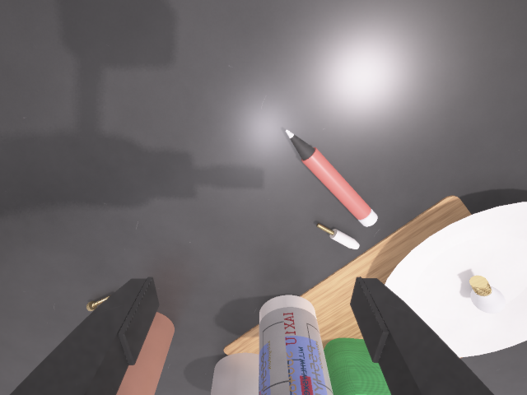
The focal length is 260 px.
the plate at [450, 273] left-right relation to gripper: right
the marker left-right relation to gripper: right
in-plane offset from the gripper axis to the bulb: right by 21.3 cm, down by 10.6 cm
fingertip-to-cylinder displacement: left by 10.3 cm, down by 16.4 cm, forward by 7.2 cm
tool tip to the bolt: 24.5 cm
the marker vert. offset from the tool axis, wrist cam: up by 0.7 cm
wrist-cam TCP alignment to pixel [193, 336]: left by 7.6 cm, down by 20.0 cm
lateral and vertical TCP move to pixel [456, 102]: right by 14.3 cm, up by 6.2 cm
